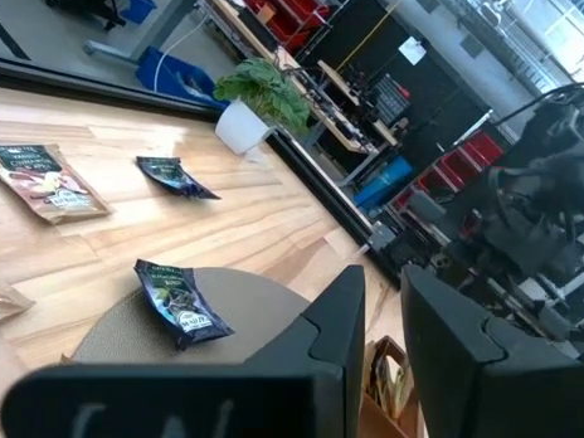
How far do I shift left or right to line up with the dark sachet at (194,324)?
12.2 centimetres left.
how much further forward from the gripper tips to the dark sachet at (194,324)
Estimated 15.4 centimetres.
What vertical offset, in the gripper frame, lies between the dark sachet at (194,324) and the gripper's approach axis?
I'd say 12.0 centimetres down.
